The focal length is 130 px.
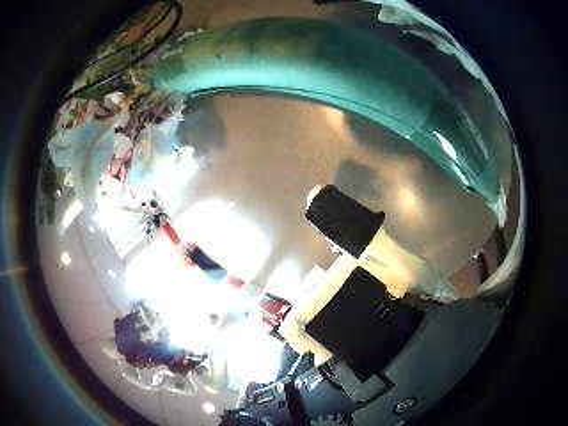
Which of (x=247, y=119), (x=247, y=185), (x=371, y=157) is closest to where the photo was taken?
(x=371, y=157)

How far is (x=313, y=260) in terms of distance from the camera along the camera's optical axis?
0.510 feet

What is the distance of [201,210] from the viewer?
0.24 m

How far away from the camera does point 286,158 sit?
100 mm

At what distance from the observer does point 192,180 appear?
0.640 feet

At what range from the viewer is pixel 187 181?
208mm

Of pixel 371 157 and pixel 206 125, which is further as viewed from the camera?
pixel 206 125

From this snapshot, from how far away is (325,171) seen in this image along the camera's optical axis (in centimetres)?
9.1

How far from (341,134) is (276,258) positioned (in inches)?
7.16

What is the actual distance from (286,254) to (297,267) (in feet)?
0.09

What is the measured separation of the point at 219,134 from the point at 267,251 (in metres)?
0.17

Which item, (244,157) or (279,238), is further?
(279,238)

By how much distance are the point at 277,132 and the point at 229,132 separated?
0.05m

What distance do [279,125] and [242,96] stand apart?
4.1cm

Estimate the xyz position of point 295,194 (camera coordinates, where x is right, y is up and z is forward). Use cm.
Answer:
(1.4, 1.3, 11.5)

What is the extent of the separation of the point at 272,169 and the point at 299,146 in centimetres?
3.2

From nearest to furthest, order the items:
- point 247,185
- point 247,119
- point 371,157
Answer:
1. point 371,157
2. point 247,119
3. point 247,185

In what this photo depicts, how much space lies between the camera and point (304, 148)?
0.291 ft

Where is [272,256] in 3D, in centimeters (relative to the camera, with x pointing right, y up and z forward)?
(-1.1, -7.2, 20.1)

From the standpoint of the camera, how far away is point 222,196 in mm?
175

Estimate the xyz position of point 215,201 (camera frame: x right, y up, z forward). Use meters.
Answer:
(-0.097, 0.013, 0.193)

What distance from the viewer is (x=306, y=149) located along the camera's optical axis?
0.09m
